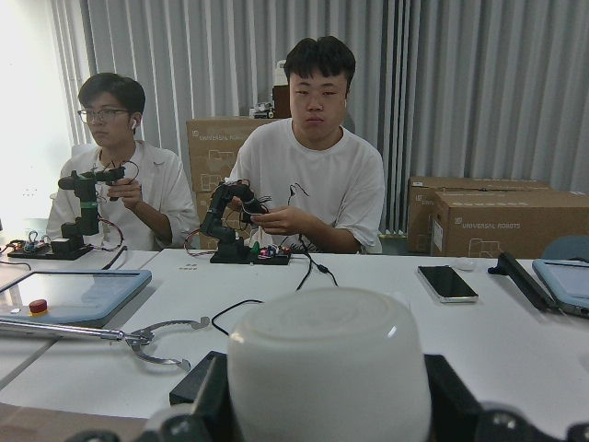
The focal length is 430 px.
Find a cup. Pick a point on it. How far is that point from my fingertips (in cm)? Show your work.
Where the fingertips would meet: pixel (327, 375), depth ≈ 16.0 cm
Cup: pixel (326, 366), depth ≈ 10.6 cm
Forward = object depth − fingertip depth = 10.6 − 16.0 = -5.4 cm
Right of the fingertips ≈ -0.4 cm
Down from the fingertips ≈ -2.2 cm
Straight-line distance = √(forward² + right² + down²) = √((-5.4)² + (-0.4)² + (-2.2)²) = 5.8 cm
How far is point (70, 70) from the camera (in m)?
3.178
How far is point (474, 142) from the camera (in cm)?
312.3
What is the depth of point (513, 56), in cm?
291.9
